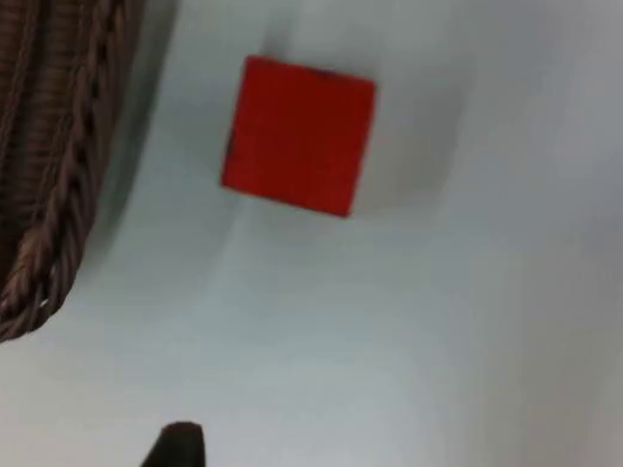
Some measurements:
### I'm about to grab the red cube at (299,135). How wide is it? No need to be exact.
about 0.05 meters

